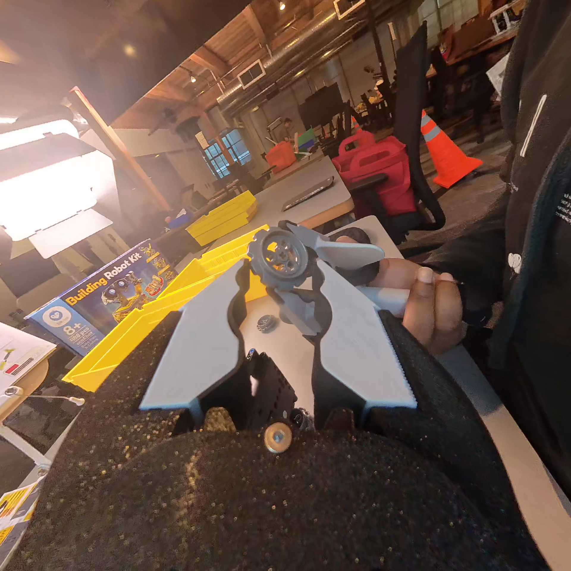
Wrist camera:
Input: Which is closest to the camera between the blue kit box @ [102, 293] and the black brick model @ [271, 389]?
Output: the black brick model
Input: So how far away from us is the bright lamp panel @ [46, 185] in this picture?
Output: 20.4 inches
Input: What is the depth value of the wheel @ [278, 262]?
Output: 5.7 inches
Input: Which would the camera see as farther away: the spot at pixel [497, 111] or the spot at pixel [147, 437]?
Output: the spot at pixel [497, 111]
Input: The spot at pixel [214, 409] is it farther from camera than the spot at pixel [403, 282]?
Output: no
